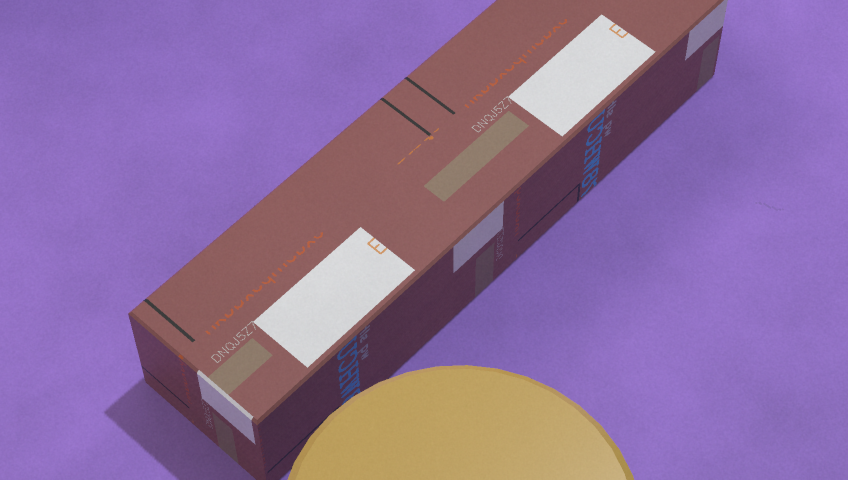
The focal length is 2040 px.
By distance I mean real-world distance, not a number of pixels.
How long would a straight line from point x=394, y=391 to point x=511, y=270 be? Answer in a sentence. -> My estimate is 154 mm.
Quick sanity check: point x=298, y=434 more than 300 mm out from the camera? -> Yes
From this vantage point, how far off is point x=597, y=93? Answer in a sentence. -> Its depth is about 566 mm.
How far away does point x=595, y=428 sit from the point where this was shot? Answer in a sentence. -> It's 426 mm away.
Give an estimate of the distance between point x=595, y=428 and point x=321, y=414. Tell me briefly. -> Around 130 mm.
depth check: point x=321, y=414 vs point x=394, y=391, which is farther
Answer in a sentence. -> My answer is point x=321, y=414.
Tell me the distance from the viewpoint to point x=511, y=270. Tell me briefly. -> Maybe 580 mm.
